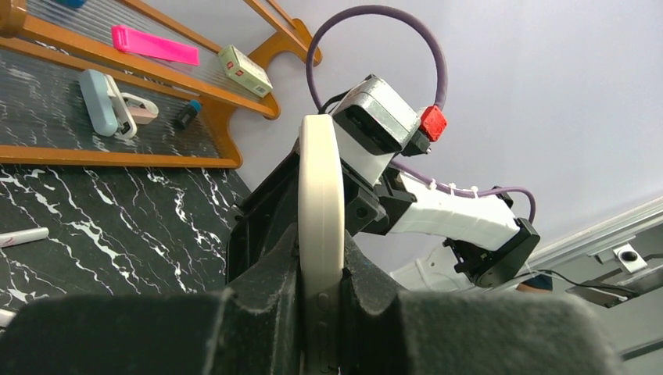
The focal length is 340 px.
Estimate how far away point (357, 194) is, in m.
0.221
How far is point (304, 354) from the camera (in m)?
0.101
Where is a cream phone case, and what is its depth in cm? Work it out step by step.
Pixel: (320, 195)
Edges: (299, 245), (343, 245)
Size in the image = 343 - 299 = 44 px
Actual size ≈ 1.2 cm
Distance = focal length · actual size / size in the image = 340 · 1.2 / 44 = 9.3 cm
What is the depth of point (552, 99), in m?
0.666
